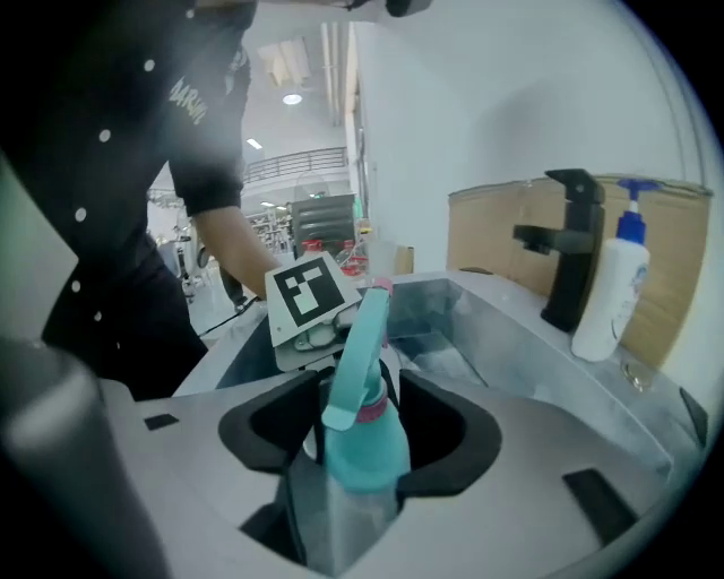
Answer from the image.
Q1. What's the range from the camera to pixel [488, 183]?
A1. The depth is 13.0 in.

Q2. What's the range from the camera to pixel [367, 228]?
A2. The depth is 86.3 in.

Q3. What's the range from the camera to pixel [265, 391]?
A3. The depth is 2.7 in.

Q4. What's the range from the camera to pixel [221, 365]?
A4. The depth is 5.7 in.

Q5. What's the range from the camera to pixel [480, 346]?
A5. The depth is 9.3 in.

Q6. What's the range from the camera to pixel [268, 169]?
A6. The depth is 175.1 in.

